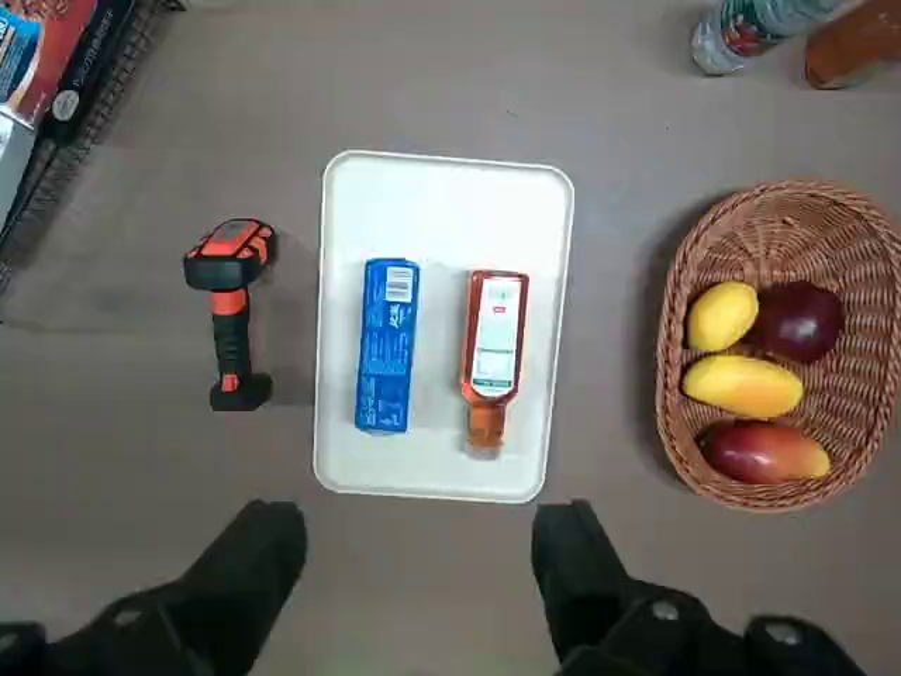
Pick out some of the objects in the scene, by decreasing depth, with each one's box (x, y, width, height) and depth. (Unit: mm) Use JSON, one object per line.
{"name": "white tray", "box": [314, 151, 259, 352], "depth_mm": 580}
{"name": "brown wicker basket", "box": [656, 180, 245, 331], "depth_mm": 573}
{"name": "black wire basket", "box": [0, 0, 183, 296], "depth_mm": 568}
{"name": "yellow mango", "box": [683, 355, 119, 65], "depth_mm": 564}
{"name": "yellow mango", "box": [687, 282, 72, 70], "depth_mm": 552}
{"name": "dark purple fruit", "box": [746, 280, 99, 83], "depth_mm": 545}
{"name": "blue box", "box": [355, 259, 65, 173], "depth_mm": 535}
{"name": "amber bottle", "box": [460, 270, 69, 179], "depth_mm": 533}
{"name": "amber bottle", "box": [805, 0, 96, 89], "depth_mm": 518}
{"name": "orange black power drill", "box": [183, 218, 94, 193], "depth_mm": 497}

